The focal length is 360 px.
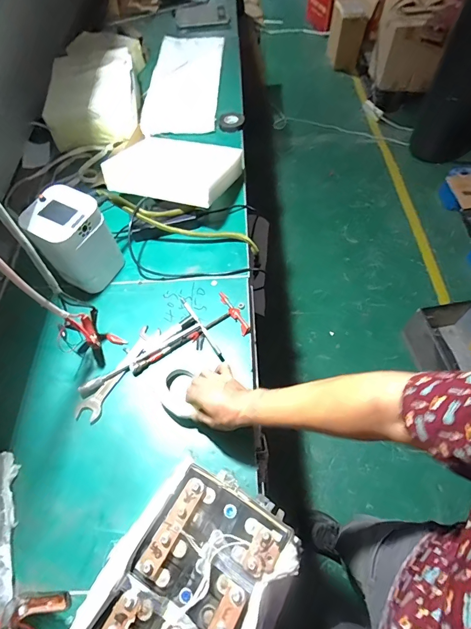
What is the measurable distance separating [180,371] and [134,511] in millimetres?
257

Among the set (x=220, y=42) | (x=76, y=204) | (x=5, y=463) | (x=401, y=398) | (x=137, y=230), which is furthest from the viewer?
(x=220, y=42)

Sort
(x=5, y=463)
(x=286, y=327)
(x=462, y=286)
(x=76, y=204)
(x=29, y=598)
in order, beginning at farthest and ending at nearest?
(x=462, y=286) → (x=286, y=327) → (x=76, y=204) → (x=5, y=463) → (x=29, y=598)

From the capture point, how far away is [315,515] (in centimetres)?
123.1

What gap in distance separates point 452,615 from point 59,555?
0.594 meters

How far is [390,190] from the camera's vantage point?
81.95 inches

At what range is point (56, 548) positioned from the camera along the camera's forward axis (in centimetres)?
60.2

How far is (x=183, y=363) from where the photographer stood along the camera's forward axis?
0.745m

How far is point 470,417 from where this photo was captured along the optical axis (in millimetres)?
293

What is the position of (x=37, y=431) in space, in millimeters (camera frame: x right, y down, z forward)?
(-387, 228, 704)

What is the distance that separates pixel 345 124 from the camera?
232.1 centimetres

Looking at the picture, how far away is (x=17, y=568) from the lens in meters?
0.580

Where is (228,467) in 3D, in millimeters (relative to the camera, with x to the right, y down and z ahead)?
(-13, 277, 654)

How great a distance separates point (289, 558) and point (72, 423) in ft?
1.642

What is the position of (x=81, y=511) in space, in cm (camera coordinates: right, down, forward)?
(-27.2, 34.8, 63.7)

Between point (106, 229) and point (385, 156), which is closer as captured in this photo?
point (106, 229)

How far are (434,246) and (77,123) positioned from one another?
180.7 centimetres

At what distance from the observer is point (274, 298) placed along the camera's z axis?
167.8 cm

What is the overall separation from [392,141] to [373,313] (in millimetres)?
1234

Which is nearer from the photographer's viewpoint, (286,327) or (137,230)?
(137,230)

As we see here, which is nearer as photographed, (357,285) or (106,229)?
(106,229)

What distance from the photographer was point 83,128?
1057 millimetres

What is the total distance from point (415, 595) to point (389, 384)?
23.2 centimetres
